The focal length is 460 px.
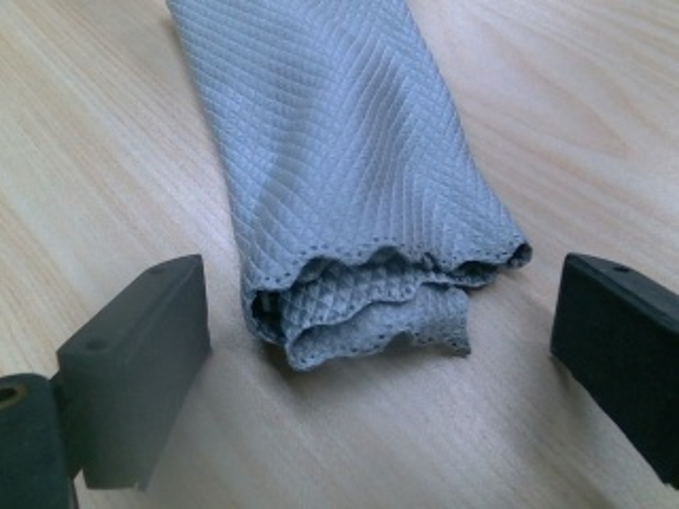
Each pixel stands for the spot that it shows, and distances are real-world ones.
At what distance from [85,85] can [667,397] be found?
0.561ft

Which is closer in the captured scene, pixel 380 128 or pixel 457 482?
pixel 457 482

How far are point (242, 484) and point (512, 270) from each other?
0.258 feet

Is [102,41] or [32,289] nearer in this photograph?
[32,289]

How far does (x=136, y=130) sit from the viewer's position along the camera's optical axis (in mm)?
139

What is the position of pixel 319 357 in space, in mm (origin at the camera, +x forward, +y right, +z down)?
(88, -4, 20)

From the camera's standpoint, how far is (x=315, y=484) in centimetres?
9.2

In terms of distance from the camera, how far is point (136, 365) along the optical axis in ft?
0.21

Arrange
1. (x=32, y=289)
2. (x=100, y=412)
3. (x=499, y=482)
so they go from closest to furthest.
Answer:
(x=100, y=412), (x=499, y=482), (x=32, y=289)

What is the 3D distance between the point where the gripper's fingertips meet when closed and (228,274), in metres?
0.04

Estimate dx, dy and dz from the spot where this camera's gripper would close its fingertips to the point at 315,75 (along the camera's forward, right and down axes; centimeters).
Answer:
(0.6, -1.5, -5.2)

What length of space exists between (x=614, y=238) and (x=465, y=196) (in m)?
0.04

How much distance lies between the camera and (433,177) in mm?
119

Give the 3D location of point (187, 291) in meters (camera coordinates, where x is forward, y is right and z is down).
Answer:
(0.081, -0.027, 0.007)

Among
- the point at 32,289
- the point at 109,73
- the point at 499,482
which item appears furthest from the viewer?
the point at 109,73

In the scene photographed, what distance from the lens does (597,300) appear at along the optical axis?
0.08 meters

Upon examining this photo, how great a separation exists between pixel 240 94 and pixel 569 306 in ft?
0.33

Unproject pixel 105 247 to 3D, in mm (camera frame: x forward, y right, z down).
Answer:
(119, -61, -2)

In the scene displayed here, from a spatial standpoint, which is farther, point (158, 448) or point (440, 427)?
point (440, 427)

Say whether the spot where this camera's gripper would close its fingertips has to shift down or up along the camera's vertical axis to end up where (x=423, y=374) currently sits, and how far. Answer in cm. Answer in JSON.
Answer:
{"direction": "down", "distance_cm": 2.0}

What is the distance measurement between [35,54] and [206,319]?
12.3 centimetres

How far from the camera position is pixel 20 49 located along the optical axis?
158mm

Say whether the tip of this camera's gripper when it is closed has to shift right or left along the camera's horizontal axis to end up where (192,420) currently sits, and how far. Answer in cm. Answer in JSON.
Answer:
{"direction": "left", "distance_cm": 4.0}

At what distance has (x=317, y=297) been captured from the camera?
0.289ft

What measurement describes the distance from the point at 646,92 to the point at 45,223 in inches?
7.14

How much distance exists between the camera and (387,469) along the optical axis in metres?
0.09

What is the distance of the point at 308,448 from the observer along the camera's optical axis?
3.76 inches
